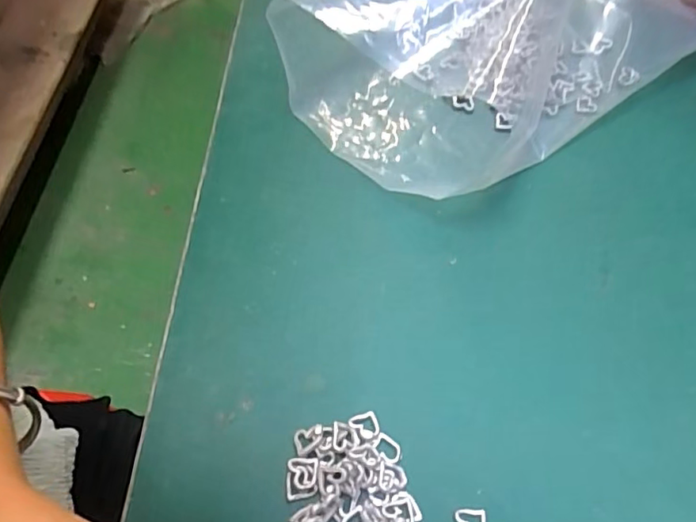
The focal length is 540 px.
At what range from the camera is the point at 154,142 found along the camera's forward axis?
1370 mm

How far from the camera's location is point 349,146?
367 mm

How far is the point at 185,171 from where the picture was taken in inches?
51.38

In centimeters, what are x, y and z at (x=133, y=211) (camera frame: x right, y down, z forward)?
(-48.2, -10.6, 126.5)

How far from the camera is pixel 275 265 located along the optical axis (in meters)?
0.317

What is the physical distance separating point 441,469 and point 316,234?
0.153m

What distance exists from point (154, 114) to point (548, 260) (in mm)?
1322

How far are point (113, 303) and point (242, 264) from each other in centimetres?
91.1

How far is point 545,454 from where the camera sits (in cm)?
25.9

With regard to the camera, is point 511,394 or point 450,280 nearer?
point 511,394

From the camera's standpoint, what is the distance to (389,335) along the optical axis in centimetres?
29.6

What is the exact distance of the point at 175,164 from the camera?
1.316 meters

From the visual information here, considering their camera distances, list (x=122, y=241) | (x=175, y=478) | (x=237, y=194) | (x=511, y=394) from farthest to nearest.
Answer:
(x=122, y=241) → (x=237, y=194) → (x=511, y=394) → (x=175, y=478)

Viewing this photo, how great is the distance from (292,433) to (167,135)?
1.245 meters

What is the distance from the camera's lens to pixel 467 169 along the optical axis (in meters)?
0.358

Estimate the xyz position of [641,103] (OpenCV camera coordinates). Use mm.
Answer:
(213, -113, 398)

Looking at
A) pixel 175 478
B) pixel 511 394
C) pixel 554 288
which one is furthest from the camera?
pixel 554 288

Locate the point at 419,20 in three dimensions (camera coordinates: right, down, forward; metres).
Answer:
(0.040, -0.133, 0.317)

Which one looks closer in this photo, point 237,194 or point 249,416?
point 249,416

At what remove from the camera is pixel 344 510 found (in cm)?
23.7

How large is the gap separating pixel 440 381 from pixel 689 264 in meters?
0.173

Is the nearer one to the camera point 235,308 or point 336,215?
point 235,308

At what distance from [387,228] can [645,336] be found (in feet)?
0.523
